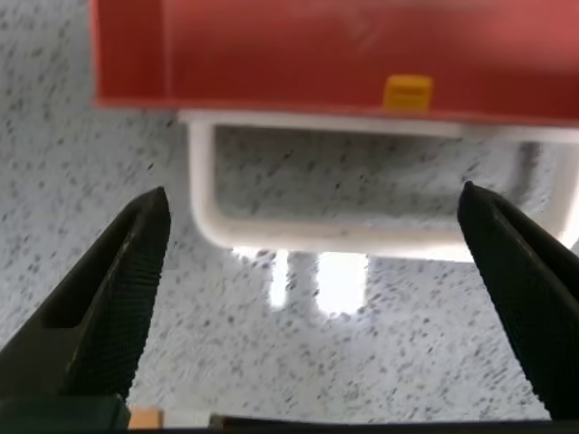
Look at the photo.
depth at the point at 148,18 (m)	0.144
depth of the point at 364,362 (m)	0.201
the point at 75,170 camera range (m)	0.177
